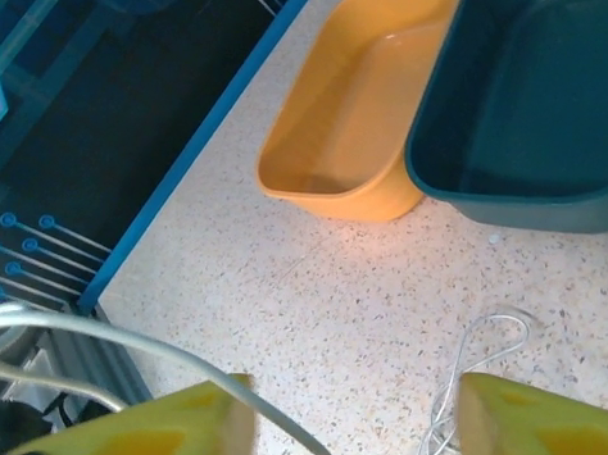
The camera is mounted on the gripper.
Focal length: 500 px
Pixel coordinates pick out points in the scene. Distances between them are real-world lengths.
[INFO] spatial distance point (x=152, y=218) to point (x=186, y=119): 15.2 centimeters.
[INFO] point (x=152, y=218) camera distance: 72.5 centimeters.
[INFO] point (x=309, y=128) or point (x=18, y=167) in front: Point (x=309, y=128).
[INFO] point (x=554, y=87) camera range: 36.0 centimeters.
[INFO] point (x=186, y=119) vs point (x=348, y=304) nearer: Point (x=348, y=304).
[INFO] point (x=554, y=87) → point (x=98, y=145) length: 56.7 centimeters.
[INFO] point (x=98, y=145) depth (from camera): 68.9 centimeters.
